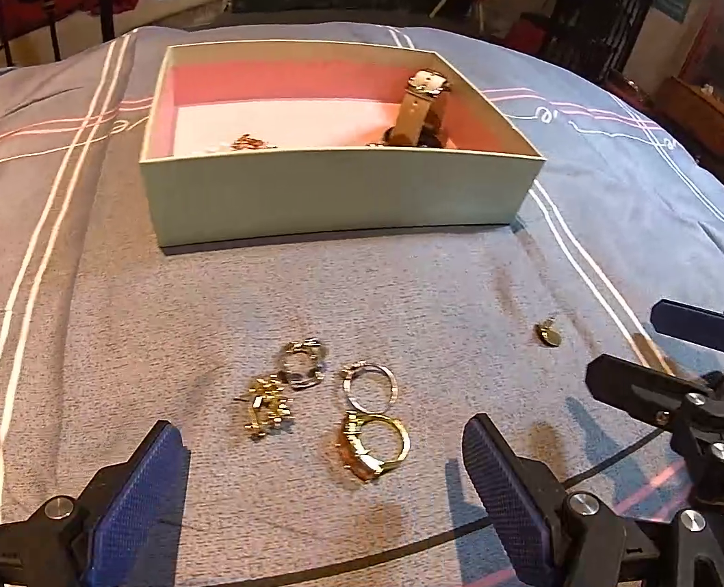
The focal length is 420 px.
[request] Please give distance of the watch at pixel (421, 102) from the pale green box at pixel (339, 190).
[reply] ~9.1 cm
[request] depth of the watch at pixel (421, 102)
[reply] About 22.7 cm from the camera.
[request] depth check: the pale green box at pixel (339, 190) vs the gold charm at pixel (267, 406), which is farther
[reply] Looks like the pale green box.
[request] How far does the surface at (614, 402) lie from the point of view of this shot?
[reply] Its depth is about 13.5 cm.
